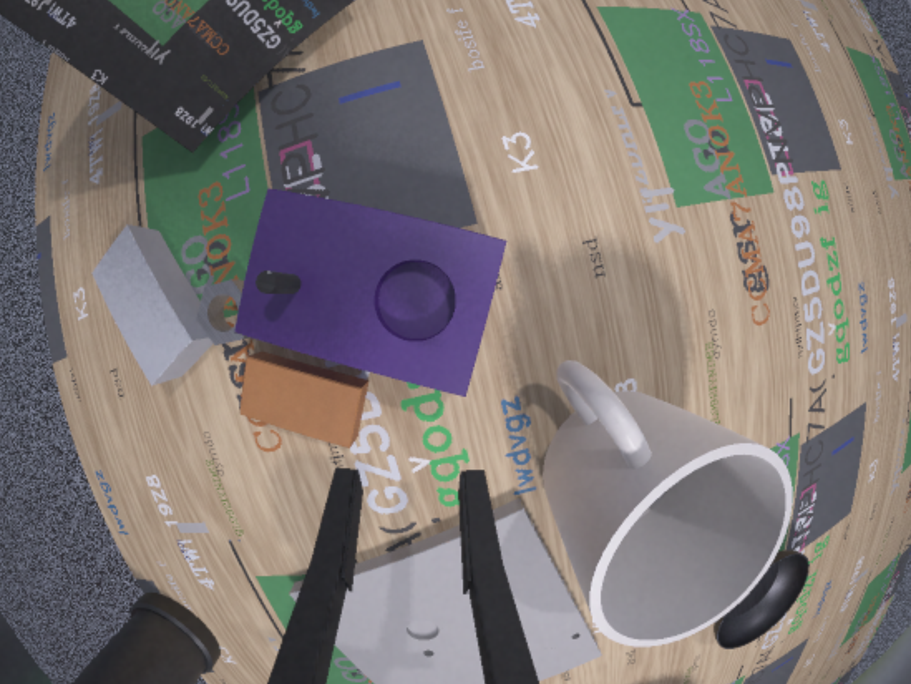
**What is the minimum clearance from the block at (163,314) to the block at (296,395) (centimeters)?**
3

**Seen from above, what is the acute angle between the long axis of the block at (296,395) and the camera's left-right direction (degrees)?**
14

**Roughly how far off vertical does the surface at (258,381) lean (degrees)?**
90

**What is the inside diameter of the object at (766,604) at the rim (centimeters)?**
10

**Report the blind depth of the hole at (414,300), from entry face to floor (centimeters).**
1

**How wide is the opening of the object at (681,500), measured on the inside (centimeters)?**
9

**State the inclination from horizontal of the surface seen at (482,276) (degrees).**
0

